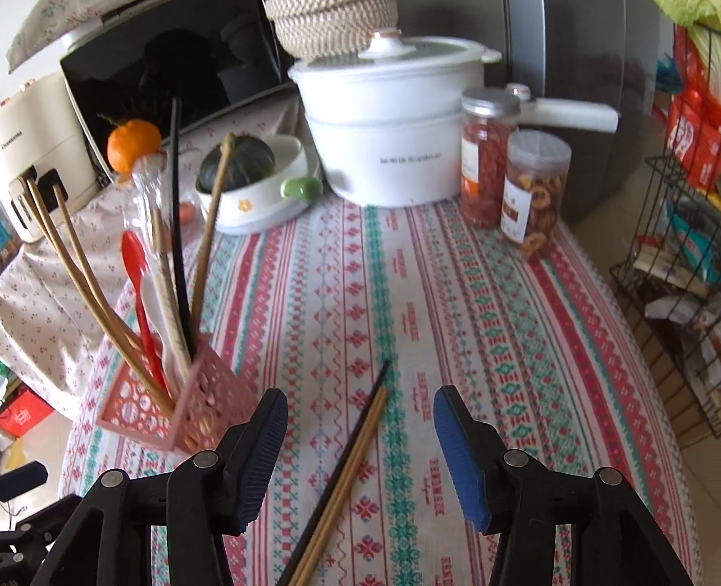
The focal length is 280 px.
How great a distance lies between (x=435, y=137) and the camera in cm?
30.5

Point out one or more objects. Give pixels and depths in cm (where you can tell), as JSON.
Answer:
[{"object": "black chopstick", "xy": [178, 235], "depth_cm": 14.8}, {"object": "wire rack", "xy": [676, 289]}, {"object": "pink lattice utensil holder", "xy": [180, 406], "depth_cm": 15.5}, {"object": "dark squash", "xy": [252, 159], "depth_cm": 36.4}, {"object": "white pot", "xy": [388, 149], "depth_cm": 31.8}]

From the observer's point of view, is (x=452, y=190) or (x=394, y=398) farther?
(x=452, y=190)

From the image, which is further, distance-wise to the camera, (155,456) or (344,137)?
(344,137)

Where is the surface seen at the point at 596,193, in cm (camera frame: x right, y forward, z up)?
(65.6, 71.9, 30.6)

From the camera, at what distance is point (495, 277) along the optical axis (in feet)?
1.000

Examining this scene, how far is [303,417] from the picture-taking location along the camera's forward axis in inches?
9.77

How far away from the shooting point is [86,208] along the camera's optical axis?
0.446 m

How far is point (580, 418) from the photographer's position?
0.200m

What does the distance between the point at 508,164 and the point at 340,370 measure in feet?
0.759

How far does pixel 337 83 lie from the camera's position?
0.271 m

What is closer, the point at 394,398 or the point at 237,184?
the point at 394,398

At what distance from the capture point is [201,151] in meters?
0.444

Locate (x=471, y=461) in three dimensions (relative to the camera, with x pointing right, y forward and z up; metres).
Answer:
(0.028, 0.075, -0.041)

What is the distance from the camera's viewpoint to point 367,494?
7.92 inches

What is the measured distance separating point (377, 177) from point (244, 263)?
0.604 feet

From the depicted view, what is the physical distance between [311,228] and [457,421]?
1.122 feet

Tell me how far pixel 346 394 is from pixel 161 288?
0.531 feet
